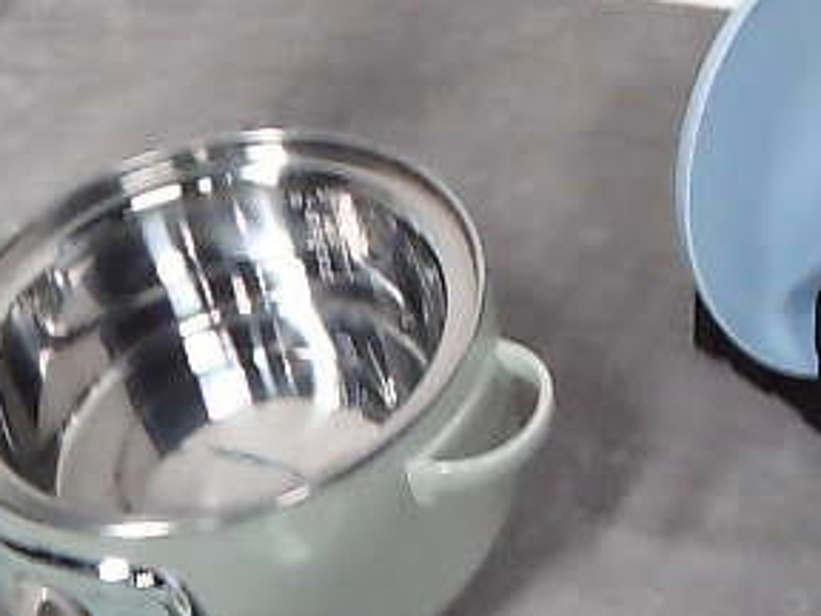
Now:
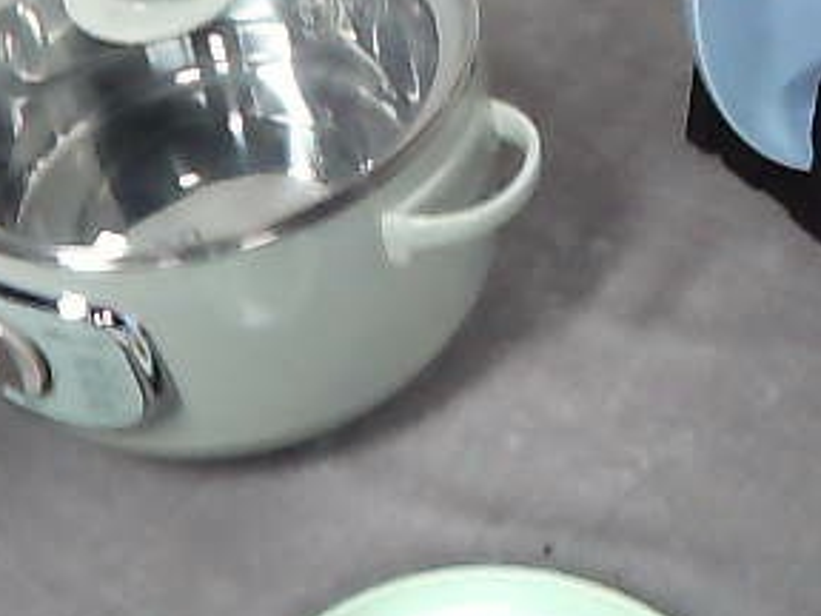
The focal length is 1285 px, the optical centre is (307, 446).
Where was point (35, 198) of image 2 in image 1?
[72, 453]
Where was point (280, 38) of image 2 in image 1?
[298, 275]
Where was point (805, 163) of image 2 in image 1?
[811, 372]
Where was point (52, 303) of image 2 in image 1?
[94, 567]
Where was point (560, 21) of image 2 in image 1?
[565, 236]
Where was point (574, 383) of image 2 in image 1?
[607, 601]
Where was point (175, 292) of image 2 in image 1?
[213, 550]
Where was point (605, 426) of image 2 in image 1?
out of view
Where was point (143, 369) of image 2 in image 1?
out of view
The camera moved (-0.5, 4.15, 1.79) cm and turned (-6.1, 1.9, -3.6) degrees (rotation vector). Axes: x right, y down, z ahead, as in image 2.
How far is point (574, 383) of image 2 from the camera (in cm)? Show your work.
Match in image 1: (607, 601)
Lens distortion: small
Corrected for the turn = (607, 601) rotated by (6.1, -1.9, 3.6) degrees = (554, 480)
Parallax in y = 480 - 383 = 97 px
Pixels from centre = 480 - 446 = 34 px
Depth = (focal length * move down - pixels from centre * move ahead) / parallax = (1285 * 4.15 - 34 * 1.79) / 97 = (5332.75 - 60.86) / 97 = 5271.89 / 97 = 54.3 cm
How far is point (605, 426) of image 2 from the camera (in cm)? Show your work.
Match in image 1: out of view, so can't triangulate
Depth ~ 53.6 cm
